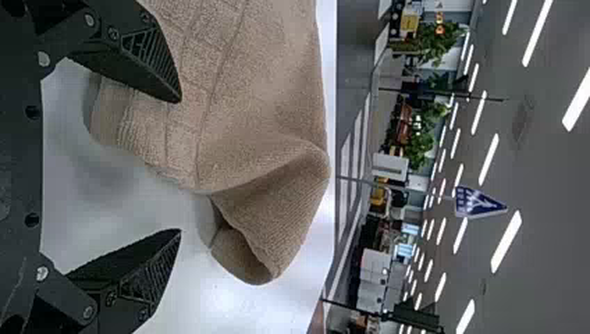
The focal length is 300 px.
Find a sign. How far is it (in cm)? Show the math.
Pixel: (476, 205)
Opposite edges: (455, 202), (500, 202)
Size in pixels = 500 − 455 = 45 px
True size ≈ 45.7 cm
Distance from the camera = focal length × true size ÷ size in pixels = 300 × 45.7 ÷ 45 = 304.7 cm
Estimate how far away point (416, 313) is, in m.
4.808
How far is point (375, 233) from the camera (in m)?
9.503
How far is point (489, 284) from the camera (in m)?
5.200
